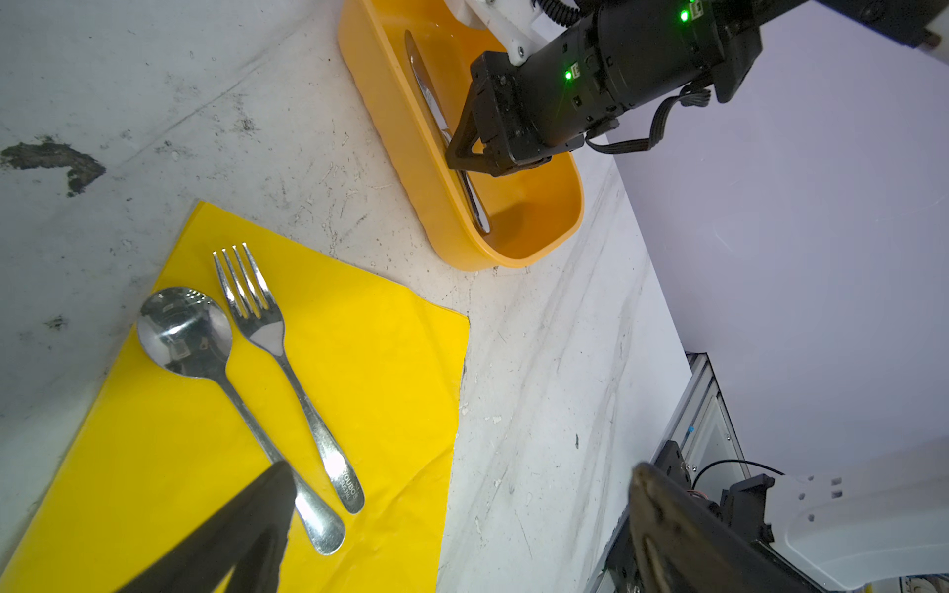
- To touch the silver spoon at 183,322 and then the knife at 423,79, should the gripper travel to the right or left? Answer in JSON.
- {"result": "right"}
- With the camera looking straight north, which compass direction, east or west, leads from the silver spoon at 183,322 toward the knife at 423,79? Answer in JSON.
- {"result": "east"}
